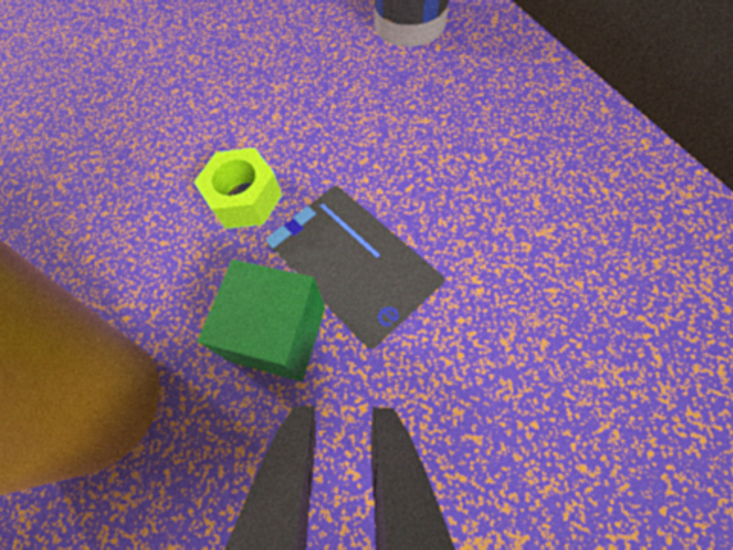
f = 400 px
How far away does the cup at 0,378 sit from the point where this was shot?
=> Around 3.7 inches.
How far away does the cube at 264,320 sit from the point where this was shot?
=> Around 6.3 inches.
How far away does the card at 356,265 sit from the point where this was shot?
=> Around 8.3 inches.
